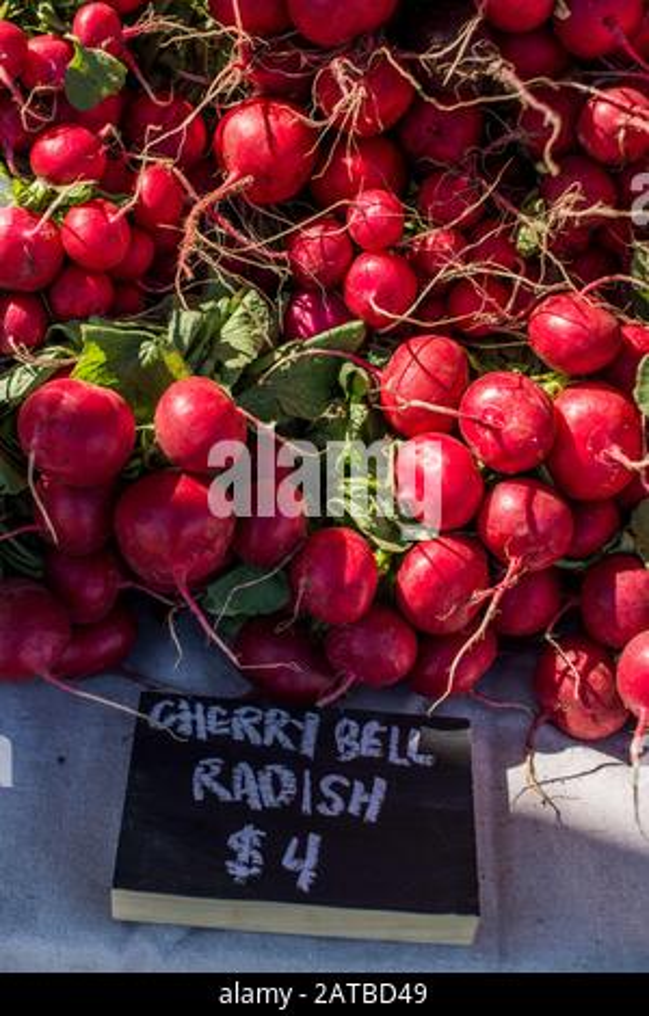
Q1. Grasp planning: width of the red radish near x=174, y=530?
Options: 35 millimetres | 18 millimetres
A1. 35 millimetres

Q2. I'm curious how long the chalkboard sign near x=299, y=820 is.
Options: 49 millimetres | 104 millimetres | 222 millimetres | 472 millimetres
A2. 104 millimetres

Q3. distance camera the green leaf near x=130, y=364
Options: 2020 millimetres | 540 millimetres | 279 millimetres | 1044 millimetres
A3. 540 millimetres

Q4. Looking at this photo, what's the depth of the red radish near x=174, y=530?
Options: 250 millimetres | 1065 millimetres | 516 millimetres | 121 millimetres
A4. 516 millimetres

